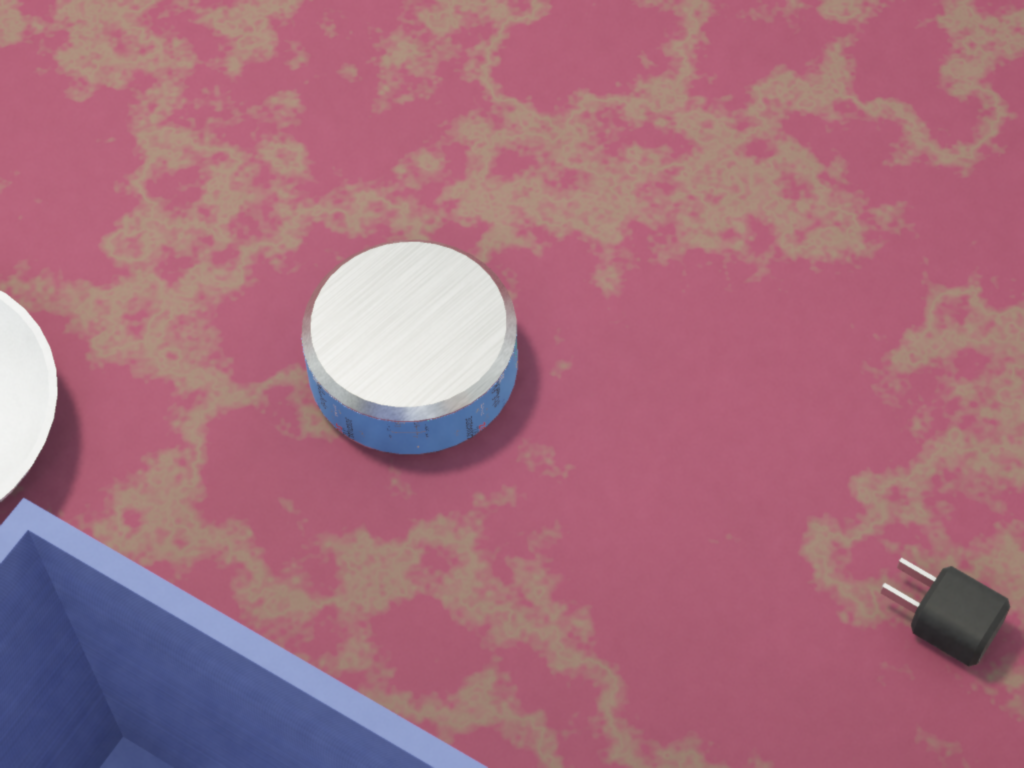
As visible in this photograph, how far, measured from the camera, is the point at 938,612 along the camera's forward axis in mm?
775

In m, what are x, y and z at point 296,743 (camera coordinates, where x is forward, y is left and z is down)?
(0.651, 0.067, 0.111)

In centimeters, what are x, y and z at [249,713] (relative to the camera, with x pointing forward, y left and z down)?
(65.5, 8.2, 10.2)

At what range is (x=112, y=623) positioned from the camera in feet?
2.17

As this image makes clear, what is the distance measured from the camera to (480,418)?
830 mm

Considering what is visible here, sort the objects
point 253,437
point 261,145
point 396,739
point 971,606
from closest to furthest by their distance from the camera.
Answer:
point 396,739
point 971,606
point 253,437
point 261,145

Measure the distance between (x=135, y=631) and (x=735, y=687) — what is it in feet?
0.79

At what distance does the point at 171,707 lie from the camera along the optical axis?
0.70 metres

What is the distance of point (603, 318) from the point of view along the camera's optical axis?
0.87 metres

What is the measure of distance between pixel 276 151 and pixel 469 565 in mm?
218

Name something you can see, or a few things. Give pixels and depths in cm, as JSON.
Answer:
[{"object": "can", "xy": [410, 346], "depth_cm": 82.3}]

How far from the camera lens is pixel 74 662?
0.71 meters

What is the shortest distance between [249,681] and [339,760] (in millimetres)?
39

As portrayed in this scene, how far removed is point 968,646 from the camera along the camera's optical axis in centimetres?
77.2

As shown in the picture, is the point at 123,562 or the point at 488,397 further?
the point at 488,397

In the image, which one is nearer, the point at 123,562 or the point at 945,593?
the point at 123,562

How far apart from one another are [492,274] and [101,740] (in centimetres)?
23.7

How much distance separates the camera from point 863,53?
941 millimetres
